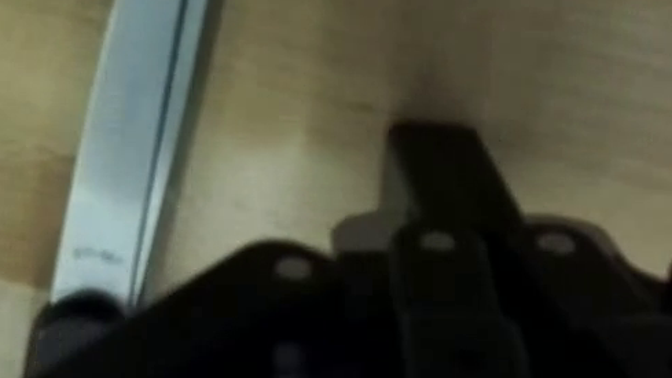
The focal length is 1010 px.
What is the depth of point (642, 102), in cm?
16.6
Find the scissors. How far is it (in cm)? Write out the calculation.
Position in the image: (120, 194)
Edges: (96, 74), (189, 97)
Size in pixels = √((189 - 96)² + (97 - 74)²) = 96 px
Actual size ≈ 1.5 cm
Depth = focal length × actual size / size in pixels = 1010 × 1.5 / 96 = 15.8 cm
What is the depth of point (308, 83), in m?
0.16
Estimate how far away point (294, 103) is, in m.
0.17
